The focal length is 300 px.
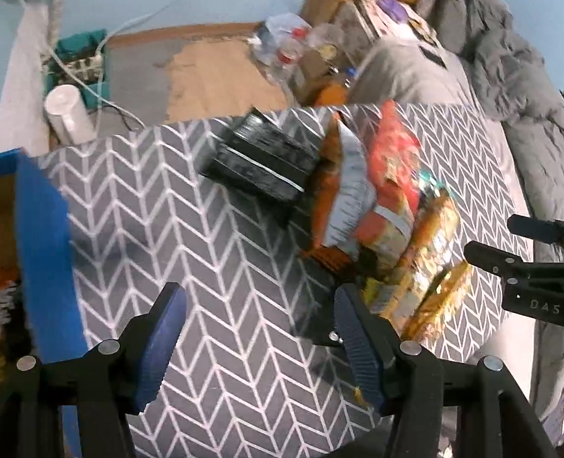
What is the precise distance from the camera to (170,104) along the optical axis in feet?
3.415

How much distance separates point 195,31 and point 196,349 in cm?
138.0

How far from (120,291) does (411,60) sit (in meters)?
1.096

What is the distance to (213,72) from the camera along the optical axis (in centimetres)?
113.8

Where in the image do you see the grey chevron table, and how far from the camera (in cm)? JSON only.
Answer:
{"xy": [210, 272], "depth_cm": 26.9}

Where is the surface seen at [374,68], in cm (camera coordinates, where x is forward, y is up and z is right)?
(95.7, 58.0, 35.2)

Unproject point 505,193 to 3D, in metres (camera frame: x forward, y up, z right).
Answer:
(0.457, 0.059, 0.430)

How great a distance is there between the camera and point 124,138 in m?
0.270

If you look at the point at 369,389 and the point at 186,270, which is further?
the point at 186,270

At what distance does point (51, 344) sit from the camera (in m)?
0.137

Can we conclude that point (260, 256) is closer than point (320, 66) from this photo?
Yes

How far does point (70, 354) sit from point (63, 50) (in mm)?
1293

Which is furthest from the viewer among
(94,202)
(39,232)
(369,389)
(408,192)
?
(408,192)

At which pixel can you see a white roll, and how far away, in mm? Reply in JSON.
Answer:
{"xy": [68, 115], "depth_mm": 666}

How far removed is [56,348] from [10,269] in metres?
0.131

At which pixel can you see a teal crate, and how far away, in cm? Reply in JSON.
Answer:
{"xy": [82, 60], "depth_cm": 86.4}

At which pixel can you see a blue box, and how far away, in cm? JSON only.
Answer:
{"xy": [44, 237], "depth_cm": 16.7}

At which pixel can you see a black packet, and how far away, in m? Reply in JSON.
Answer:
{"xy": [260, 164], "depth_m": 0.279}

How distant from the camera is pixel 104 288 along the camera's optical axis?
23.3cm

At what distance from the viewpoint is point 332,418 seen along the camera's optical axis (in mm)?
265

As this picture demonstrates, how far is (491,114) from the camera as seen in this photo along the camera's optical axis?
0.984 metres

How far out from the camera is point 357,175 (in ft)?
0.903
